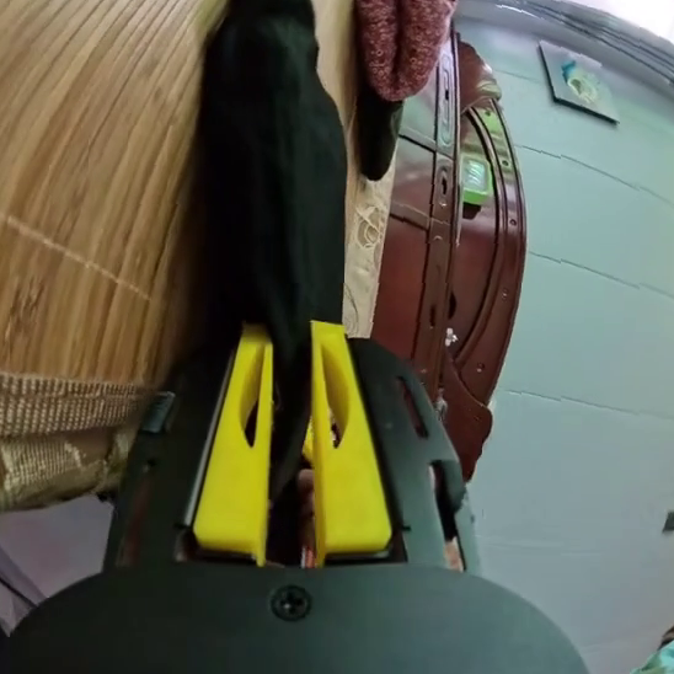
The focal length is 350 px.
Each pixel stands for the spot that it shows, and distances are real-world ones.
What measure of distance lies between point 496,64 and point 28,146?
260.7 centimetres

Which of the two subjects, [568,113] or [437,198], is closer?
[437,198]

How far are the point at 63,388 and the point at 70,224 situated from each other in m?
0.05

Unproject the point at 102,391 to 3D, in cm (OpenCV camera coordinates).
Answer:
(-8.5, 2.1, 10.8)

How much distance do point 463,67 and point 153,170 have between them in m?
2.22

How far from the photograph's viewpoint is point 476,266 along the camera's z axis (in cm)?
142.4

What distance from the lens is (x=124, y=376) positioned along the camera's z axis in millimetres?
121

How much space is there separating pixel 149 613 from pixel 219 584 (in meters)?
0.01

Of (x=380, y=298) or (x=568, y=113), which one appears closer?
(x=380, y=298)

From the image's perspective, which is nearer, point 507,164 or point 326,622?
point 326,622

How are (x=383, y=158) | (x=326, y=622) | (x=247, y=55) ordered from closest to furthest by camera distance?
(x=326, y=622), (x=247, y=55), (x=383, y=158)

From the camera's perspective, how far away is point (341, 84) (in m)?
0.51

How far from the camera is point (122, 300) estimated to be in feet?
0.37

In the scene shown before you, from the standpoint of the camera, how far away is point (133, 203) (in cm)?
10.8

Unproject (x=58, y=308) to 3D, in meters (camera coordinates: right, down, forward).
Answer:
(-0.082, -0.009, 0.082)

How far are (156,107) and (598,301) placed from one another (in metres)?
1.89

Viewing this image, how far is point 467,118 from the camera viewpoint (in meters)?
1.55

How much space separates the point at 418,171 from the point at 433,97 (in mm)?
484

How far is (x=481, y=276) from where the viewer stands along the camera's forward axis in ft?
4.65

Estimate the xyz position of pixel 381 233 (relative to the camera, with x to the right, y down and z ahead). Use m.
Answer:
(0.157, -0.349, 1.148)

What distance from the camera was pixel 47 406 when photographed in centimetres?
8.1

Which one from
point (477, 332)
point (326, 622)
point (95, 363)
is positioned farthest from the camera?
point (477, 332)

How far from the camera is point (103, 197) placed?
3.62 inches
